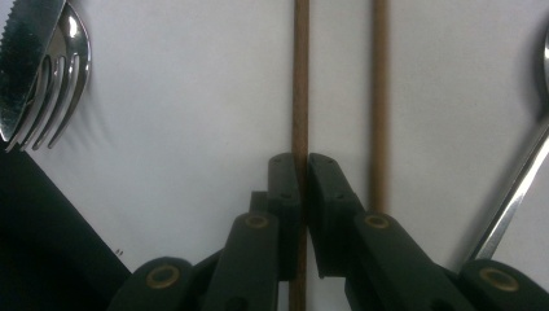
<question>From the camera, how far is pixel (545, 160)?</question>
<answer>Close to 4.3 in.</answer>
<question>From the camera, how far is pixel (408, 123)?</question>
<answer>Close to 4.3 in.</answer>
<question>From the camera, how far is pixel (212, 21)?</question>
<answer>Close to 4.5 in.</answer>
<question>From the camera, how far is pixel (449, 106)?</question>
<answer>Close to 4.3 in.</answer>
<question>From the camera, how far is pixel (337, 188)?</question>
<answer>Close to 2.9 in.</answer>
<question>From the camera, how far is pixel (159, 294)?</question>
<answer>Close to 1.9 in.</answer>
